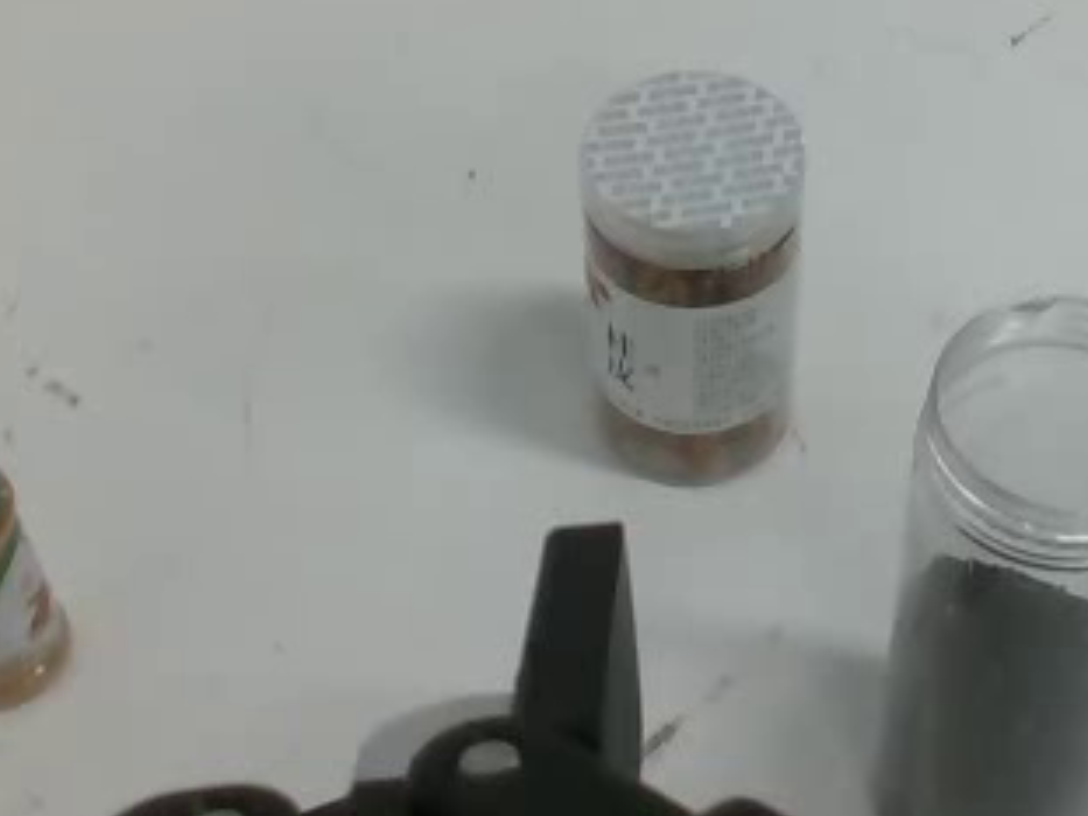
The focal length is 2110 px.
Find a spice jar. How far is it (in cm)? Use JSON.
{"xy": [690, 155], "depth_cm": 58.8}
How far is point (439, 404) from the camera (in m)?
0.678
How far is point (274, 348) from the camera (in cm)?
69.1
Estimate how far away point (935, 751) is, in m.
0.530
